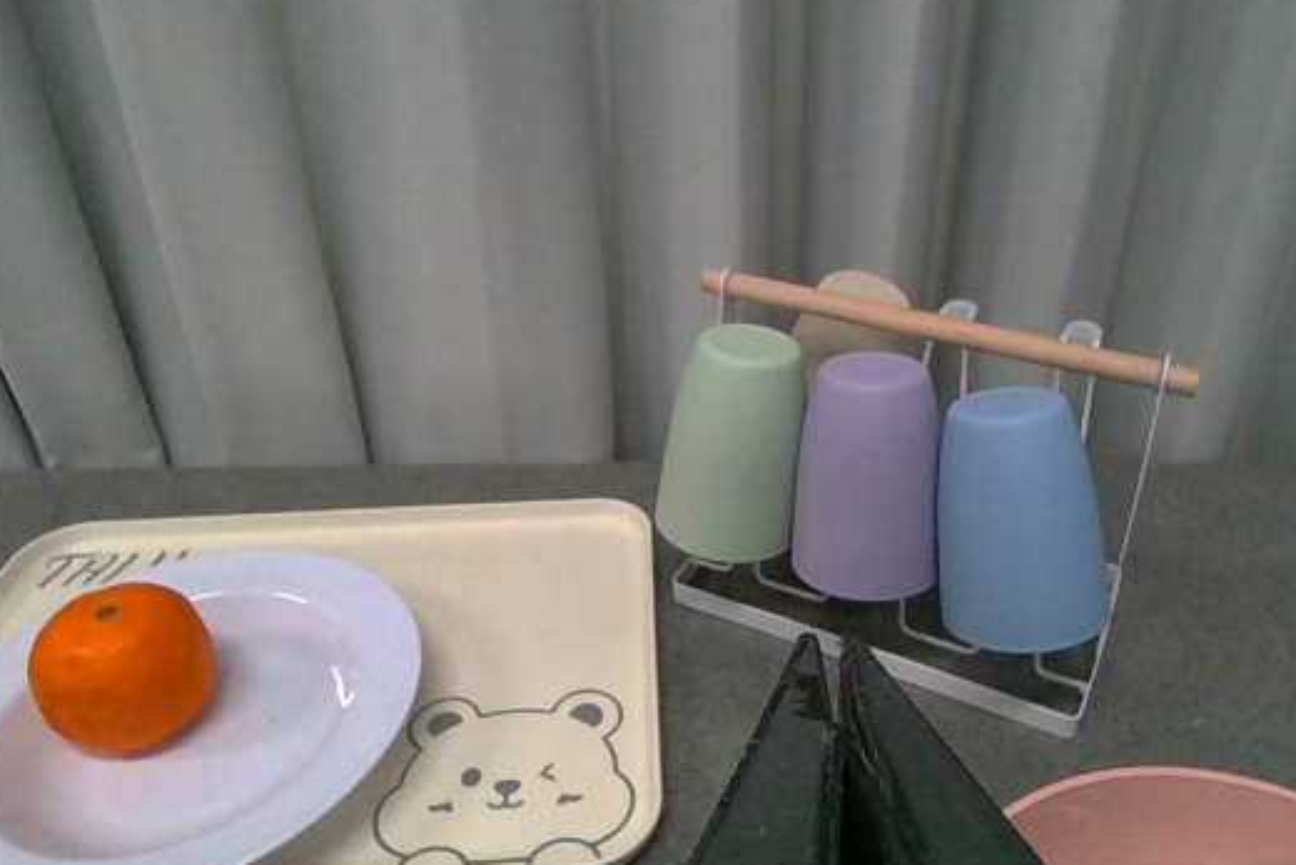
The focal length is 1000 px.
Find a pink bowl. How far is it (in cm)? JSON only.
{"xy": [1205, 858], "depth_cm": 35.2}
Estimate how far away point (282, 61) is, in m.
0.577
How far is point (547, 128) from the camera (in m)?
0.599
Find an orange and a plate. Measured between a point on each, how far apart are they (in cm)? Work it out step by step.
Orange: at (125, 659), depth ≈ 44.0 cm
Plate: at (41, 833), depth ≈ 41.9 cm
Gap across the image ≈ 7.4 cm
Depth gap = 44.0 - 41.9 = 2.1 cm
Straight-line distance = √(gap across the image² + depth gap²) = √(7.4² + 2.1²) = 7.7 cm
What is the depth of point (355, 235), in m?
0.634
